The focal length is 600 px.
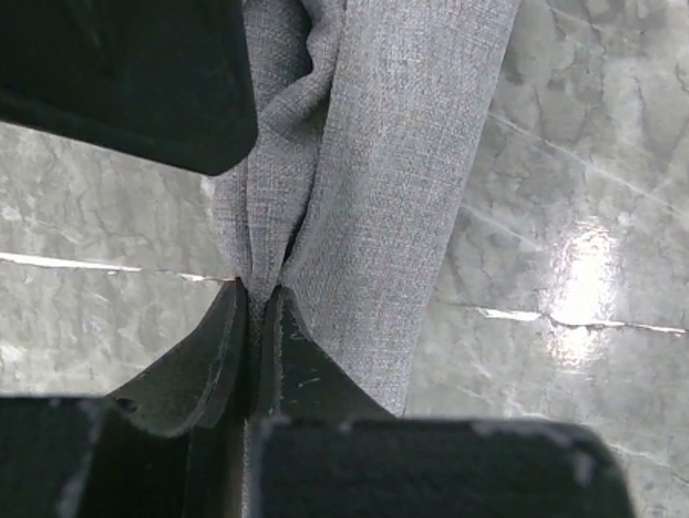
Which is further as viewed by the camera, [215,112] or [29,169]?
[29,169]

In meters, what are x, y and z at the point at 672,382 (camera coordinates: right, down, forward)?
(0.101, 0.038, 0.197)

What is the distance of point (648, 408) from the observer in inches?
7.83

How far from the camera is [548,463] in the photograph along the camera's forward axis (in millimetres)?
33

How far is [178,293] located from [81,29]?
144 mm

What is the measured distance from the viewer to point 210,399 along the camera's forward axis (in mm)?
80

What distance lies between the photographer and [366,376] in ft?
0.579

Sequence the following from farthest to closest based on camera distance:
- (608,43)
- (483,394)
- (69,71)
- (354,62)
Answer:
(483,394), (608,43), (354,62), (69,71)

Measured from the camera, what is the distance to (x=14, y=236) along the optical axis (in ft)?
0.696

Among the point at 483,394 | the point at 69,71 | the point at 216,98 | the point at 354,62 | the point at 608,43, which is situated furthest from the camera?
the point at 483,394

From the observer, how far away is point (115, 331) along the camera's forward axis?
214 mm

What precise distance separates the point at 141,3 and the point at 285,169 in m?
0.058

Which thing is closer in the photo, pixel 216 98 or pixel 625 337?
pixel 216 98

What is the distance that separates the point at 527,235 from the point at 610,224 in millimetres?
24

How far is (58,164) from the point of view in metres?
0.205

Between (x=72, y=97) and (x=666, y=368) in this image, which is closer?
(x=72, y=97)

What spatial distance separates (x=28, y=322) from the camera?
0.218 meters

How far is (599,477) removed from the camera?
0.110 feet

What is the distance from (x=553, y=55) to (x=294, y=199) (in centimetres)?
10.1

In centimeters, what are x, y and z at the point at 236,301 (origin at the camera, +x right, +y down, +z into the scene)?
(-2.3, 0.9, 12.8)

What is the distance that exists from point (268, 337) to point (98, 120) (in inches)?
1.87

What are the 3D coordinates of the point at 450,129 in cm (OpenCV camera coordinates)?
(2.7, -3.3, 15.4)

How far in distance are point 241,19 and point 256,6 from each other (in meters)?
0.057
